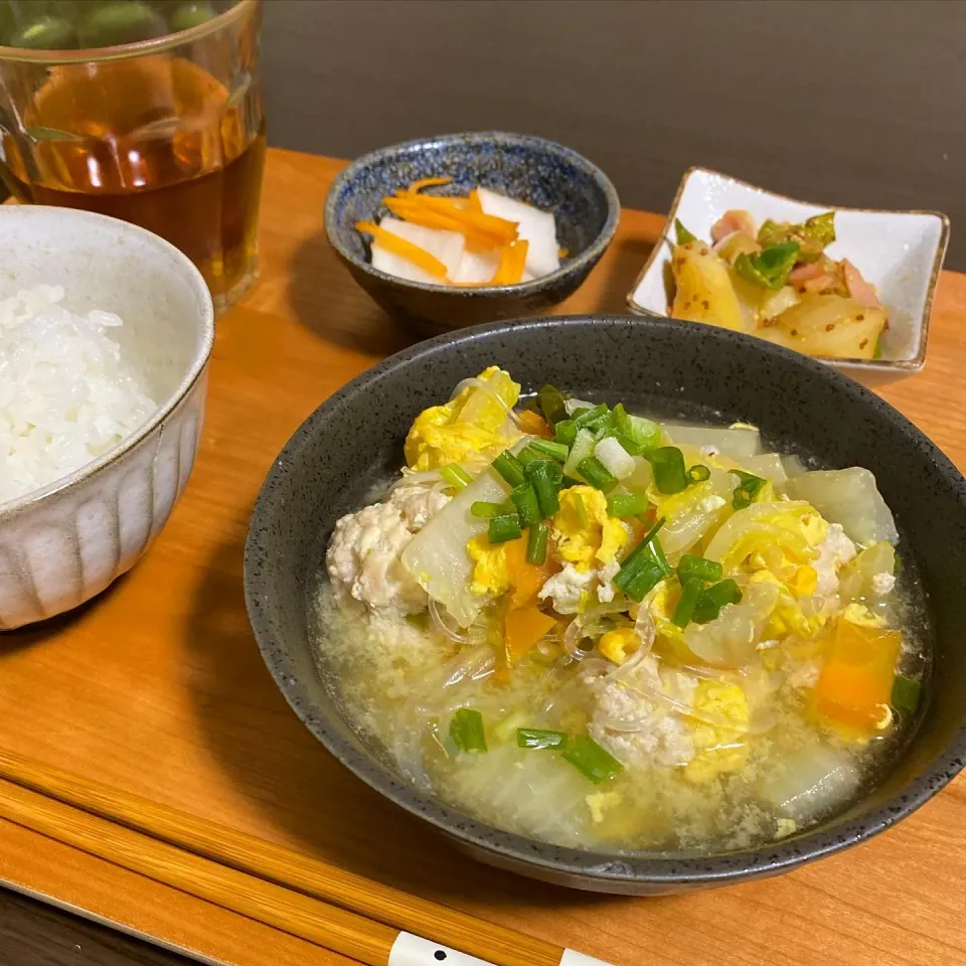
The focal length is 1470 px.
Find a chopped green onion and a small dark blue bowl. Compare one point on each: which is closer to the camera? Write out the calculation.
Chopped green onion: at (644, 566), depth ≈ 32.9 cm
Small dark blue bowl: at (470, 171), depth ≈ 48.3 cm
Compare the depths: 32.9 < 48.3
Closer: chopped green onion
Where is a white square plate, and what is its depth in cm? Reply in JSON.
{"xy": [857, 240], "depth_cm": 47.3}
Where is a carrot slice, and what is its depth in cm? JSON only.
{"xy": [453, 218], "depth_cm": 45.8}
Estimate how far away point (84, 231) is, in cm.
38.5
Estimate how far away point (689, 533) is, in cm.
33.9
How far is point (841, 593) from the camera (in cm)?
35.1
